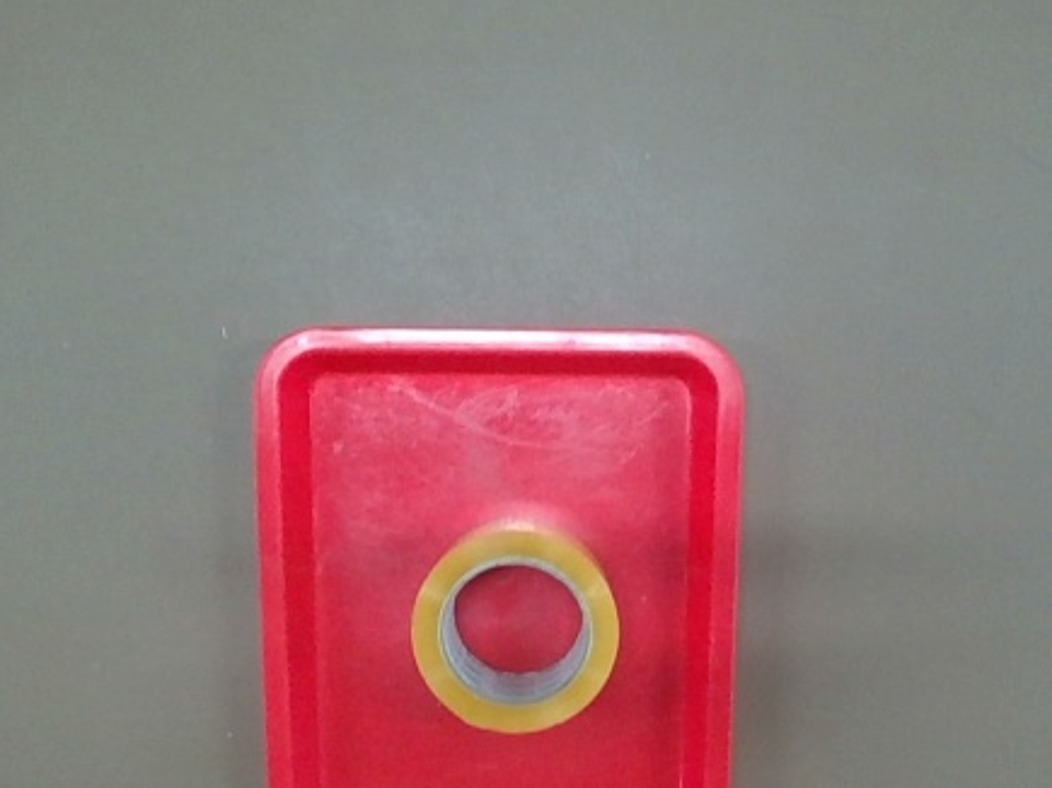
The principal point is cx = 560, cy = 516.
<question>Estimate where the tape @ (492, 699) is relative to the camera in 3D, returning x, y, z in centimetres with axes x right, y down, z forward.</question>
<answer>[-3.7, 10.0, 51.0]</answer>
